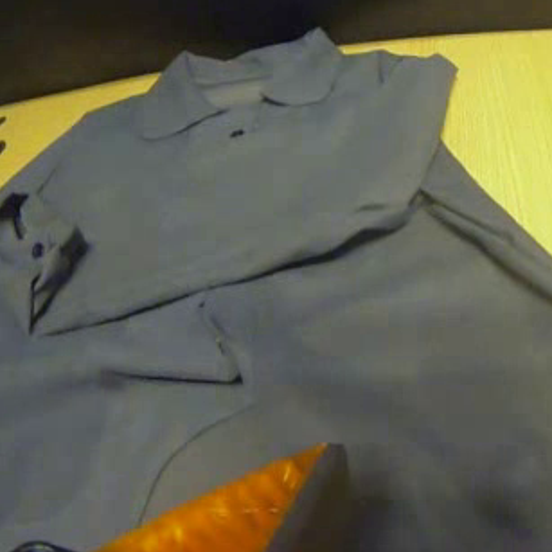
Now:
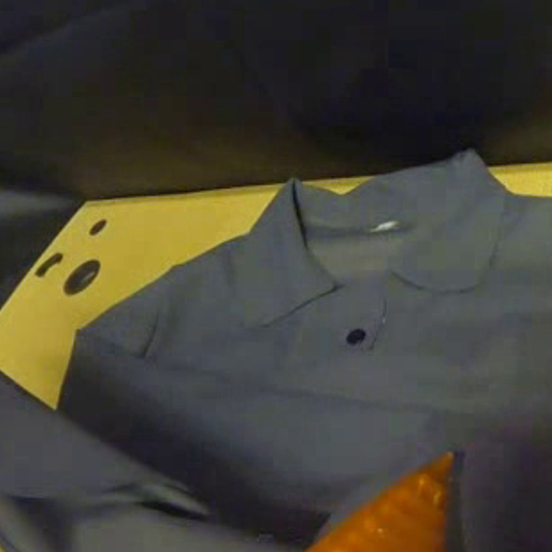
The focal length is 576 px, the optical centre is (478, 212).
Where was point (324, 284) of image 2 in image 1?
[211, 110]
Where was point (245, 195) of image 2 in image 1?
[129, 81]
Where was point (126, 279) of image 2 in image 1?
[36, 145]
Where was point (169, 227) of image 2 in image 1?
[71, 109]
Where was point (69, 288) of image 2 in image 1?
out of view
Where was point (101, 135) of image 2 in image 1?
[36, 24]
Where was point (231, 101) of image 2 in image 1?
out of view
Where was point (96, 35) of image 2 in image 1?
out of view
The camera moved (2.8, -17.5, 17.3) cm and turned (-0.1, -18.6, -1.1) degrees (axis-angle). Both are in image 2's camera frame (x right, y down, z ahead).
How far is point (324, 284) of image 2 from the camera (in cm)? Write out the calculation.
In image 1: (211, 110)
Lens distortion: too large to triangulate
Depth by eye ≈ 39.8 cm
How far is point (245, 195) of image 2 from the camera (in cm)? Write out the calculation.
In image 1: (129, 81)
Lens distortion: too large to triangulate
Depth by eye ≈ 54.5 cm
